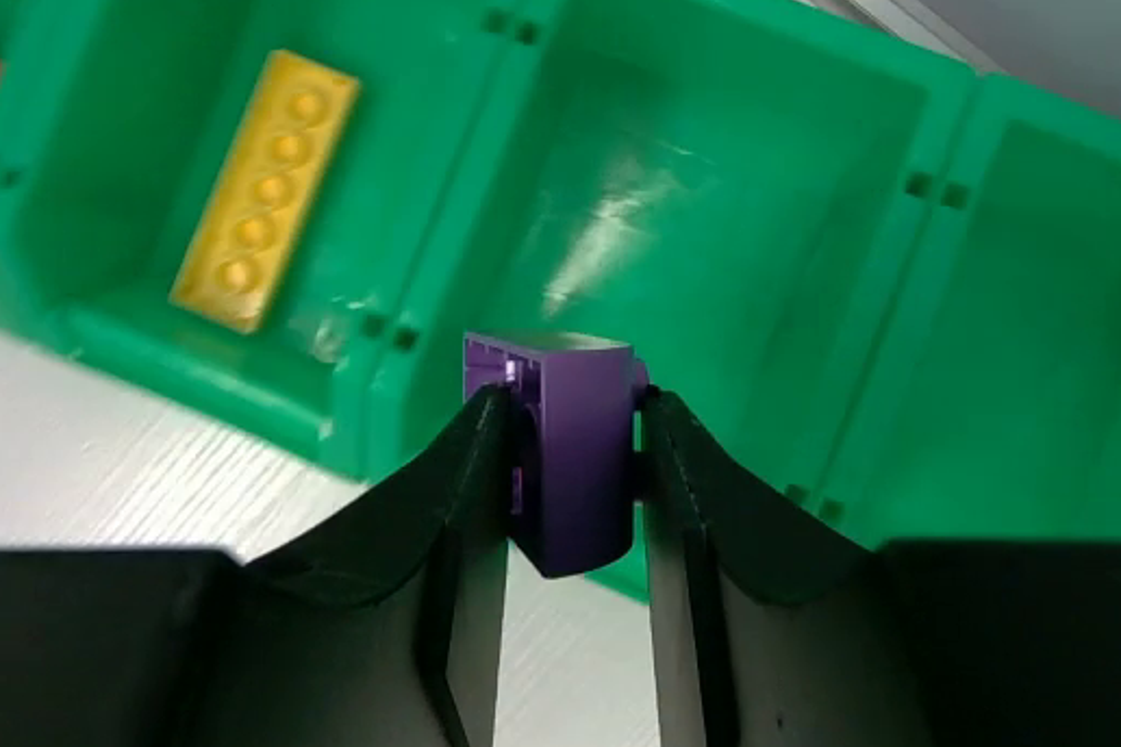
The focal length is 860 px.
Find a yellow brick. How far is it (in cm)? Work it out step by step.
Location: (303, 98)
Endpoints: (212, 318), (317, 65)
Span in the image = sqrt((317 - 212)^2 + (318 - 65)^2) = 274 px
Actual span ≈ 9.5 cm
Distance = focal length * actual span / span in the image = 860 * 9.5 / 274 = 29.8 cm
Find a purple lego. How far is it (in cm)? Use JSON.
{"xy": [576, 385], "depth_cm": 12.4}
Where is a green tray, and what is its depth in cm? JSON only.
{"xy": [1074, 381], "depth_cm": 29.3}
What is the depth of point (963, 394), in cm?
29.5
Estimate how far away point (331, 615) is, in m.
0.05
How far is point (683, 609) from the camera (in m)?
0.08
